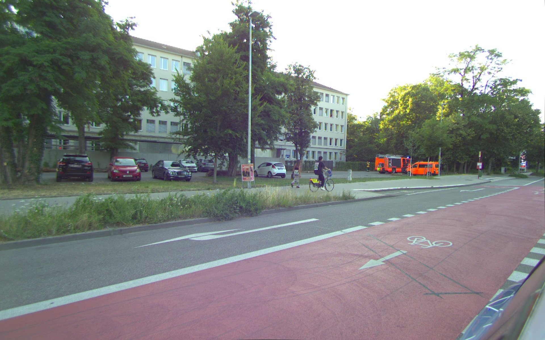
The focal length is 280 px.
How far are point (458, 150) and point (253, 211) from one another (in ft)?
171

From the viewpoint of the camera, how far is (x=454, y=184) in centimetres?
2260

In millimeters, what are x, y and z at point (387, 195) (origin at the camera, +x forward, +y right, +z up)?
(14405, 6079, -1401)

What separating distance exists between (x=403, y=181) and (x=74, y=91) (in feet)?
75.3

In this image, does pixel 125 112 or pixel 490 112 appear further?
pixel 490 112

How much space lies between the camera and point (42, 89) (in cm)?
1299

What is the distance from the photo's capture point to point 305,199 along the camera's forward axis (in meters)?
10.8

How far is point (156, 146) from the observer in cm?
3529

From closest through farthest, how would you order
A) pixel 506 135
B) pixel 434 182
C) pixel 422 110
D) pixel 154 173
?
pixel 154 173, pixel 434 182, pixel 506 135, pixel 422 110

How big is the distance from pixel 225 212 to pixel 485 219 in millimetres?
7453

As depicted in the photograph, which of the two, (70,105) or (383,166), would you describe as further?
(383,166)

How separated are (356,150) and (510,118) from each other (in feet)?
82.1

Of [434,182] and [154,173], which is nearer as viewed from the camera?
[154,173]

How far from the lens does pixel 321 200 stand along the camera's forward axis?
11.2 meters

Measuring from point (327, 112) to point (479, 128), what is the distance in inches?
1146

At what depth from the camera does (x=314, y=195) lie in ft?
37.5

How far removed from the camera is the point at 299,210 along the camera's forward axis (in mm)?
9595

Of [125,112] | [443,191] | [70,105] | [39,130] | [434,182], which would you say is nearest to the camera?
[39,130]

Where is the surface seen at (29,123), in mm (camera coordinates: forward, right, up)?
(13170, -11185, 1967)

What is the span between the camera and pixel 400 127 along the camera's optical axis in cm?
5984

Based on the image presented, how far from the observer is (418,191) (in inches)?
675

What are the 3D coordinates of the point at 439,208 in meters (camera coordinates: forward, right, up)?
(10.01, 6.06, -1.44)

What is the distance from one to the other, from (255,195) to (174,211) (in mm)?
2715
